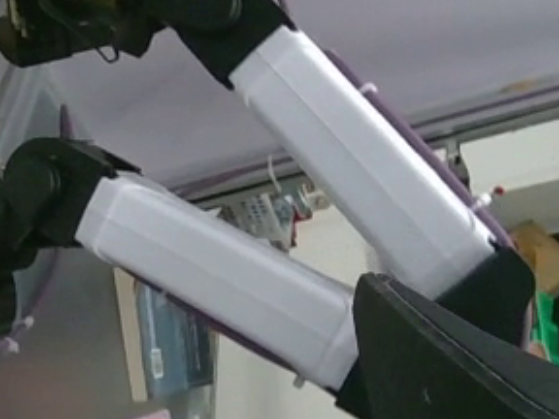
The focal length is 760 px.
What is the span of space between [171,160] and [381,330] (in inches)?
30.57

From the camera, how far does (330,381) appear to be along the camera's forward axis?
449 mm

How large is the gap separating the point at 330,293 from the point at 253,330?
0.169 feet

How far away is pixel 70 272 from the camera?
2.393 feet

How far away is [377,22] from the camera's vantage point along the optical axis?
76.5 centimetres

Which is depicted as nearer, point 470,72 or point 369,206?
point 369,206

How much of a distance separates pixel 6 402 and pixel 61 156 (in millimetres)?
219

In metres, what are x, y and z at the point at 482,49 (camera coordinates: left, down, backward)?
(-0.200, -0.161, -0.795)

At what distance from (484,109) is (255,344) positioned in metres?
0.458

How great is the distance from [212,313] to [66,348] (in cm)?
27.5

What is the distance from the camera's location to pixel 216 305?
46.8 cm

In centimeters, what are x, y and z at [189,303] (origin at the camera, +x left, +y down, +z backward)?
(5.7, 5.9, -47.6)

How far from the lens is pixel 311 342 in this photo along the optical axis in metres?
0.453

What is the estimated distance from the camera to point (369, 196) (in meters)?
0.456

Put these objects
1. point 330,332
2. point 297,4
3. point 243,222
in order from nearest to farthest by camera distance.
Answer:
point 330,332 → point 297,4 → point 243,222

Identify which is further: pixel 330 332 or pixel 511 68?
pixel 511 68

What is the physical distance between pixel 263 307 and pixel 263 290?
0.010 meters

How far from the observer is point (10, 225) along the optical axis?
495 mm

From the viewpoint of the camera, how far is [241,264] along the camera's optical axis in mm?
466

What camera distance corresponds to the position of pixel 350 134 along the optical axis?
0.457 metres

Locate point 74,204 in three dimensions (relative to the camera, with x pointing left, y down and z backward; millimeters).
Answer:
(133, -3, -483)

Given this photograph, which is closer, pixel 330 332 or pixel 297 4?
pixel 330 332

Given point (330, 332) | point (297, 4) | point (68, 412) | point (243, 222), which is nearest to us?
point (330, 332)
